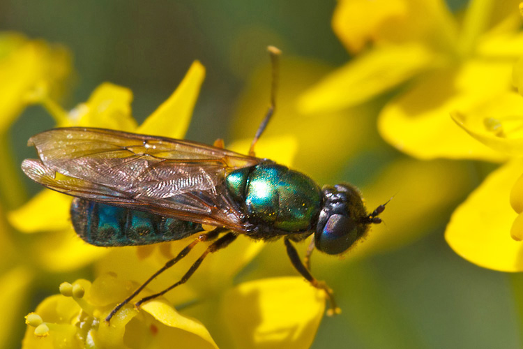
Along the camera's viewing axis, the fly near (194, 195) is 3.8 cm out.
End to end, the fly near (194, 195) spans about 1.0 cm.
